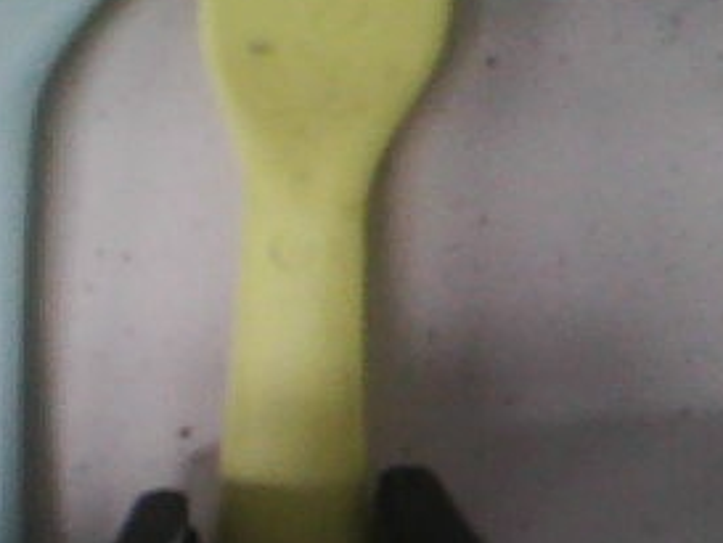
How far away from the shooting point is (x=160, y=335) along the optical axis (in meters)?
0.130

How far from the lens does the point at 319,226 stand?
12.1 cm

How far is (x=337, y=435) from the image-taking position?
0.115 meters

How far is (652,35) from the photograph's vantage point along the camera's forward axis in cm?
13.4

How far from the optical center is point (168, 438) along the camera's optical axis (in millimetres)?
130

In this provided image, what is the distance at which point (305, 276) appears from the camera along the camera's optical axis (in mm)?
119

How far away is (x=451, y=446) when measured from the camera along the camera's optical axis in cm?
13.1

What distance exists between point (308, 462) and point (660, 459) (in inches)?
1.52

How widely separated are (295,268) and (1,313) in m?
0.031

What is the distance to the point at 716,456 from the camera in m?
0.133

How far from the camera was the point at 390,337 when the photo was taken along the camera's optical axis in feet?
0.428

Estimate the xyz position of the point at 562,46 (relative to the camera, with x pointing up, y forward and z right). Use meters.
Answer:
(0.023, 0.133, 0.020)

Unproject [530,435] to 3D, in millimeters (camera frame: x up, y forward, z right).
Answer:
(-16, 132, 17)

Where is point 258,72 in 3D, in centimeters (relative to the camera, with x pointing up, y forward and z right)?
(1.9, 12.3, -1.0)

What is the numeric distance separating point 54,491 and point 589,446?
53 millimetres

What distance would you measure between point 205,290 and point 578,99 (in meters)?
0.042

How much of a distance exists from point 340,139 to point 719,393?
0.151 feet

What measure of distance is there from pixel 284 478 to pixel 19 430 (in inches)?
1.20
